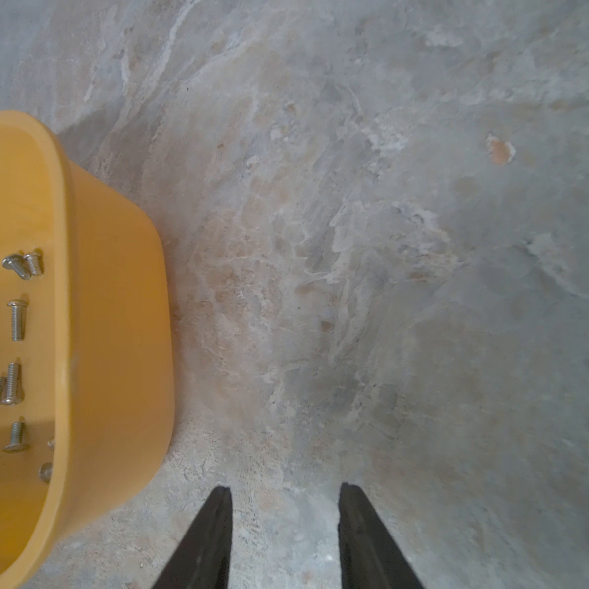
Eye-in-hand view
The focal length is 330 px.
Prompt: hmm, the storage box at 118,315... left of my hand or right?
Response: left

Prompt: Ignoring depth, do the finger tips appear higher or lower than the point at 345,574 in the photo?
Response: higher

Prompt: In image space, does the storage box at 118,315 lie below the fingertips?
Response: no

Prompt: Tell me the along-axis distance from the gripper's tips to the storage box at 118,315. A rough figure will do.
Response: 0.05 m

